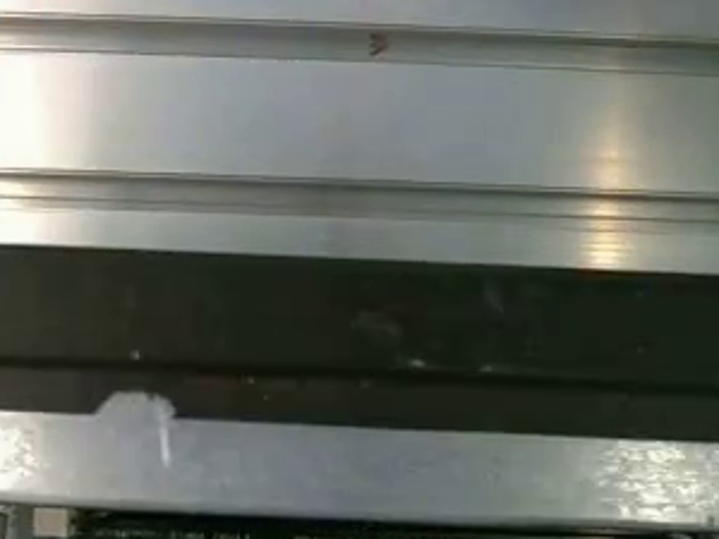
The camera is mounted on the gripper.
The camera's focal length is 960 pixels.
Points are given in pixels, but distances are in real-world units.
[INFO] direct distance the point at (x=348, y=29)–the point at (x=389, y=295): 19.5 cm
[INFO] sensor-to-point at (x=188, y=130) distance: 24.7 cm
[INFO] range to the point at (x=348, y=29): 25.2 cm
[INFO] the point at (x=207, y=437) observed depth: 6.7 cm
